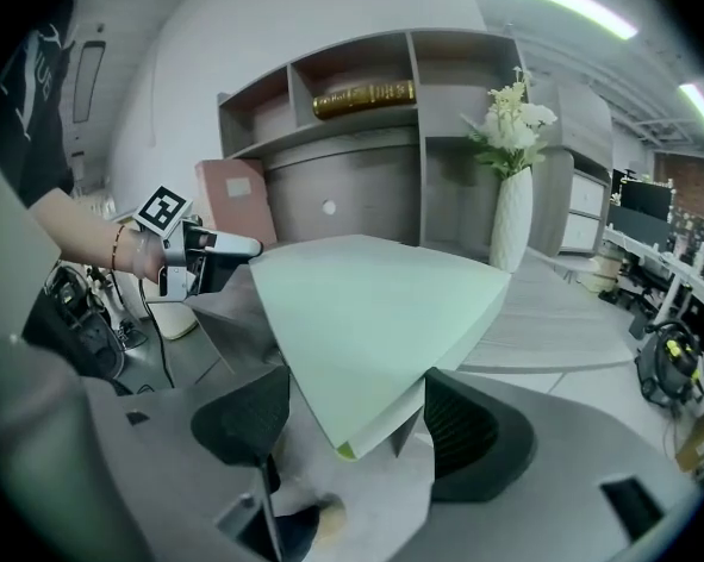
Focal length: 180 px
Prompt: Would you say pixel column 247, row 133 sits under 130 centimetres away from the camera? Return a boolean.
Response: true

Prompt: From where this photo was taken, how far away is pixel column 216, row 280? A rough figure will do. Write numbers in words.
Response: twenty-six centimetres

Prompt: What is the depth separation between pixel column 325, row 387 and pixel column 205, row 357, the farther of the two? A rough figure will do. Write numbers in words.
Response: sixty-two centimetres

Prompt: in the picture how much farther away pixel column 441, row 229 is than pixel column 472, row 141
A rough figure will do. Write numbers in words.
Response: twenty-three centimetres

Prompt: From the camera, how far is pixel column 374, row 160? A rough figure will do. Write numbers in words.
Response: forty-seven centimetres

Prompt: need distance pixel column 374, row 160 to pixel column 325, row 387
A rough figure will do. Write numbers in words.
Response: fifty-seven centimetres

